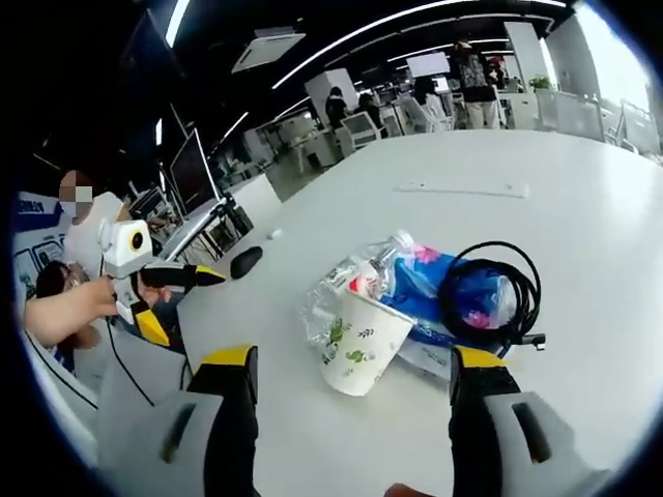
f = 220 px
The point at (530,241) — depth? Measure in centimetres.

about 22.4 centimetres

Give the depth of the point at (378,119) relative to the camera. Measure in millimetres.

about 2669 millimetres

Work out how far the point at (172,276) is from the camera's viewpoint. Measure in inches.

about 9.1 inches

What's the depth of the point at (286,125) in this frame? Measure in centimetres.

about 441.8 centimetres

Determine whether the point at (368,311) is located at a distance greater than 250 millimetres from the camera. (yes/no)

no

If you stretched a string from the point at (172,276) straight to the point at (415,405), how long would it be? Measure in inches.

about 13.1 inches

